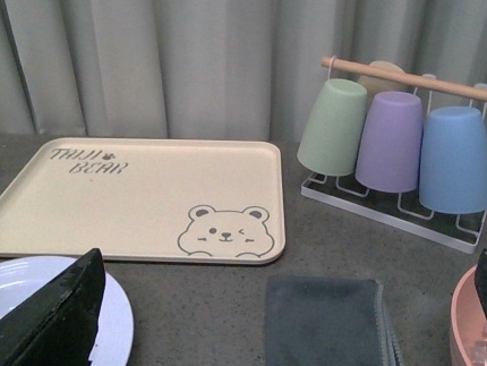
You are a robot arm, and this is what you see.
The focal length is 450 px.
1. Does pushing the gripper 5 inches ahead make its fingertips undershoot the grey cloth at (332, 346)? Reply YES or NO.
YES
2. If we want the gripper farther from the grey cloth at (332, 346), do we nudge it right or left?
Left
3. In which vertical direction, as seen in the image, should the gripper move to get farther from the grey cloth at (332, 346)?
Up
